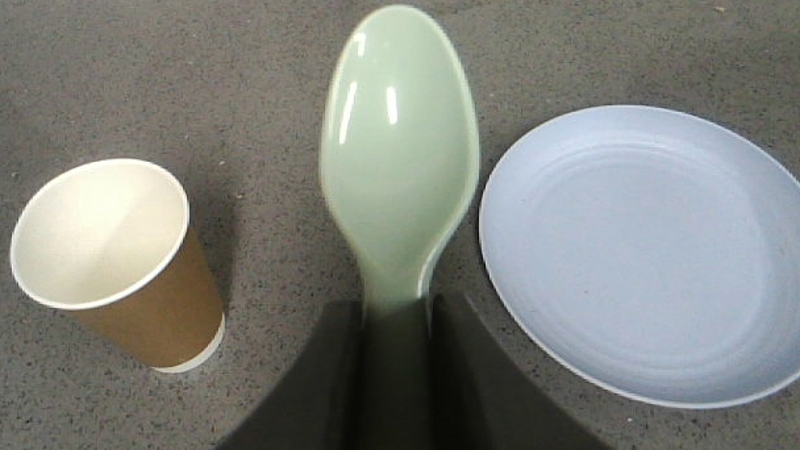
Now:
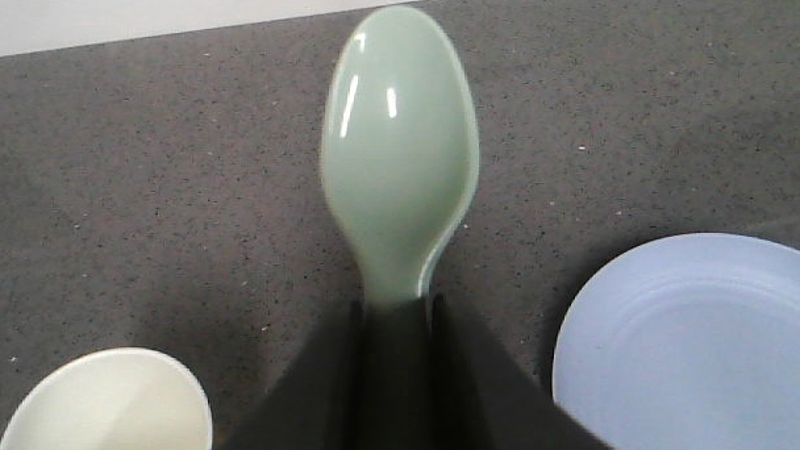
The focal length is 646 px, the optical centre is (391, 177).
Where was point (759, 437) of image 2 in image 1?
[655, 262]
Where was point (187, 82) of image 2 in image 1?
[170, 5]
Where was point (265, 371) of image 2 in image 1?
[239, 228]
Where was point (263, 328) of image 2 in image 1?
[238, 196]
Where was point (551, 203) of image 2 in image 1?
[491, 95]
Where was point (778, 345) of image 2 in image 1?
[675, 194]
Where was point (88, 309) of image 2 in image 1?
hidden
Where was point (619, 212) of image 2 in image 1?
[548, 100]
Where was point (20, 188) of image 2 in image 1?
[22, 93]
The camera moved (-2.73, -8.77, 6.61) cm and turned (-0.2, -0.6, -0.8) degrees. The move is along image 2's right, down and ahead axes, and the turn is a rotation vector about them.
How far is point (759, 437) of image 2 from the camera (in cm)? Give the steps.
In image 1: (655, 262)
Lens distortion: small
Without the rotation = (655, 262) rotated by (0.2, 0.6, 0.8) degrees = (662, 264)
Shift in y = 264 − 437 = -173 px
Pixels from centre = 264 − 177 = 87 px
Depth = (focal length × move down − pixels from centre × move ahead) / shift = (646 × (-8.77) − 87 × 6.61) / (-173) = (-5665.42 − 575.07) / (-173) = -6240.49 / (-173) = 36.1 cm
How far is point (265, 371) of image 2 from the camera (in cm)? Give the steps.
In image 1: (239, 228)
Lens distortion: small
Without the rotation = (239, 228) rotated by (0.2, 0.6, 0.8) degrees = (245, 224)
Shift in y = 224 − 371 = -147 px
Pixels from centre = 224 − 177 = 47 px
Depth = (focal length × move down − pixels from centre × move ahead) / shift = (646 × (-8.77) − 47 × 6.61) / (-147) = (-5665.42 − 310.67) / (-147) = -5976.09 / (-147) = 40.7 cm
